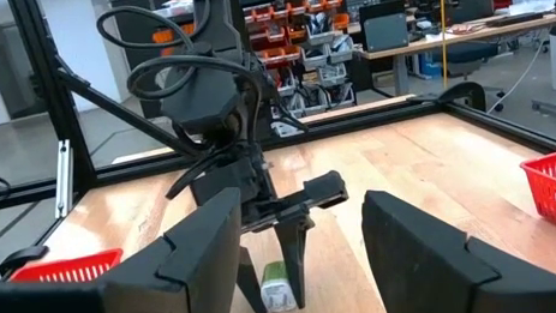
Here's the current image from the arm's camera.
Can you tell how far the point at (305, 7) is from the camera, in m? 2.283 m
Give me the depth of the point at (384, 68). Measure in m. 3.505 m
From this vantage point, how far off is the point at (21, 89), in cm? 427.4 cm
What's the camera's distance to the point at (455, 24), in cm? 264.7 cm
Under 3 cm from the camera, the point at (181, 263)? nope
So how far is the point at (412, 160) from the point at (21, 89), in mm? 4890 mm
